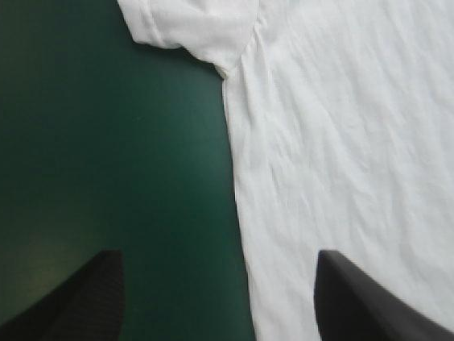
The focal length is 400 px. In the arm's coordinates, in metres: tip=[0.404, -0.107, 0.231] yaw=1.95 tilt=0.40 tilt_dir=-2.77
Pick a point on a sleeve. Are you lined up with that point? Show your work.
Sleeve: at (190, 24)
Where the gripper would land: (220, 228)
Error right in the image ≈ -0.017 m
Error up in the image ≈ 0.136 m
Image right, in the arm's axes = (cos(yaw), sin(yaw)) = (cos(1.95), sin(1.95)) = (-0.370, 0.929)
Image up, in the arm's axes = (-sin(yaw), cos(yaw)) = (-0.929, -0.370)
Move = error right · image right + error up · image up = -0.017 · (-0.370, 0.929) + 0.136 · (-0.929, -0.370) = (-0.120, -0.066) m
Goal = tip + move = (0.404, -0.107) + (-0.120, -0.066) = (0.284, -0.173) m
Length of the move = √((-0.120)² + (-0.066)²) = 0.137 m
Lined up (within 0.02 m)? 0.137 ≥ 0.02, so no
